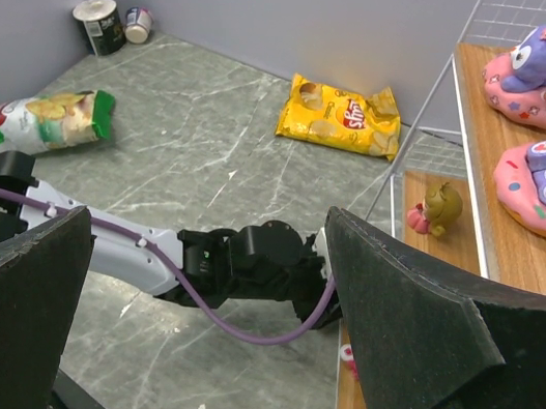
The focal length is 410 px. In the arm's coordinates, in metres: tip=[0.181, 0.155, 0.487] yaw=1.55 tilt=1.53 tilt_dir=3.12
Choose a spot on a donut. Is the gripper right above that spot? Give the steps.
Donut: pixel (521, 107)
Where the gripper would land: (238, 404)
Error right in the image: about 0.191 m
Error up in the image: about 0.110 m
Image right, in the arm's axes = (cos(yaw), sin(yaw)) = (cos(1.55), sin(1.55)) = (0.021, 1.000)
Image up, in the arm's axes = (-sin(yaw), cos(yaw)) = (-1.000, 0.021)
Move = error right * image right + error up * image up = 0.191 * (0.021, 1.000) + 0.110 * (-1.000, 0.021) = (-0.106, 0.193) m
Target = tip + move = (0.181, 0.155) + (-0.106, 0.193) = (0.075, 0.348) m
Distance to move = sqrt((-0.106)^2 + 0.193^2) = 0.220 m
Lined up (within 0.02 m)? 0.220 >= 0.02, so no
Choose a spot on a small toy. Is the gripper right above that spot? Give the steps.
Small toy: pixel (440, 207)
Where the gripper would land: (238, 404)
Error right in the image: about 0.194 m
Error up in the image: about 0.121 m
Image right, in the arm's axes = (cos(yaw), sin(yaw)) = (cos(1.55), sin(1.55)) = (0.021, 1.000)
Image up, in the arm's axes = (-sin(yaw), cos(yaw)) = (-1.000, 0.021)
Move = error right * image right + error up * image up = 0.194 * (0.021, 1.000) + 0.121 * (-1.000, 0.021) = (-0.117, 0.197) m
Target = tip + move = (0.181, 0.155) + (-0.117, 0.197) = (0.064, 0.352) m
Distance to move = sqrt((-0.117)^2 + 0.197^2) = 0.229 m
Lined up (within 0.02 m)? 0.229 >= 0.02, so no
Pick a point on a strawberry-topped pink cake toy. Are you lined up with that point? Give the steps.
Strawberry-topped pink cake toy: pixel (519, 174)
Where the gripper would land: (238, 404)
Error right in the image: about 0.165 m
Error up in the image: about 0.055 m
Image right, in the arm's axes = (cos(yaw), sin(yaw)) = (cos(1.55), sin(1.55)) = (0.021, 1.000)
Image up, in the arm's axes = (-sin(yaw), cos(yaw)) = (-1.000, 0.021)
Move = error right * image right + error up * image up = 0.165 * (0.021, 1.000) + 0.055 * (-1.000, 0.021) = (-0.052, 0.166) m
Target = tip + move = (0.181, 0.155) + (-0.052, 0.166) = (0.129, 0.321) m
Distance to move = sqrt((-0.052)^2 + 0.166^2) = 0.174 m
Lined up (within 0.02 m)? 0.174 >= 0.02, so no
